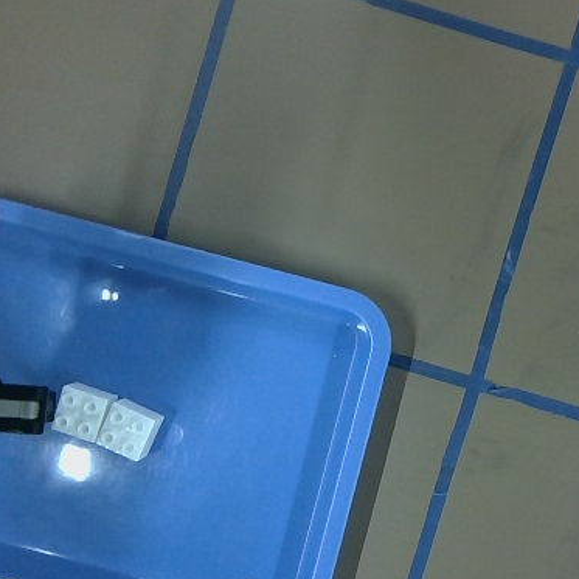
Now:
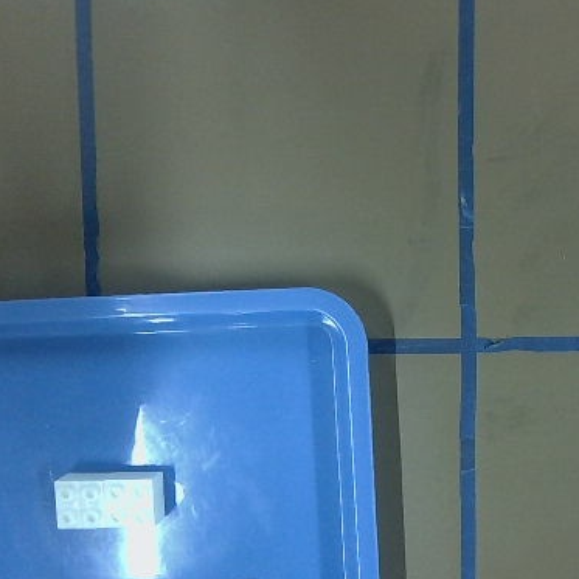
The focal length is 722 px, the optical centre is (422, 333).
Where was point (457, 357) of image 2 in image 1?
[461, 391]
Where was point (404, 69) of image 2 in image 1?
[492, 128]
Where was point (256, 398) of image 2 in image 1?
[274, 373]
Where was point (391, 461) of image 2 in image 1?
[376, 465]
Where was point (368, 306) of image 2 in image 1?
[398, 323]
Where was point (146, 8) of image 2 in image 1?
[286, 6]
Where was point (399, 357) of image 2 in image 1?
[411, 375]
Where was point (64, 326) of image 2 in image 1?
[125, 259]
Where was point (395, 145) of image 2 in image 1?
[464, 191]
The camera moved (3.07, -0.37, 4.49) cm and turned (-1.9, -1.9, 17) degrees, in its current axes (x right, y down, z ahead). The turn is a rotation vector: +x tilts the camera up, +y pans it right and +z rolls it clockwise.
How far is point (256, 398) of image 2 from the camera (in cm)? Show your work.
Match in image 1: (274, 373)
Lens distortion: small
Without the rotation = (274, 373) rotated by (1.9, 1.9, -17) degrees = (313, 387)
Parallax in x = 313 - 256 = 57 px
Pixels from centre = 313 - 422 = -109 px
Depth = (focal length · move right - pixels from centre · move ahead) / parallax = (722 · 3.07 - (-109) · 4.49) / 57 = (2216.54 - (-489.41)) / 57 = 2705.95 / 57 = 47.5 cm
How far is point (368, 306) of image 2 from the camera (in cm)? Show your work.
Match in image 1: (398, 323)
Lens distortion: small
Without the rotation = (398, 323) rotated by (1.9, 1.9, -17) degrees = (416, 303)
Parallax in x = 416 - 368 = 48 px
Pixels from centre = 416 - 422 = -6 px
Depth = (focal length · move right - pixels from centre · move ahead) / parallax = (722 · 3.07 - (-6) · 4.49) / 48 = (2216.54 - (-26.94)) / 48 = 2243.48 / 48 = 46.7 cm
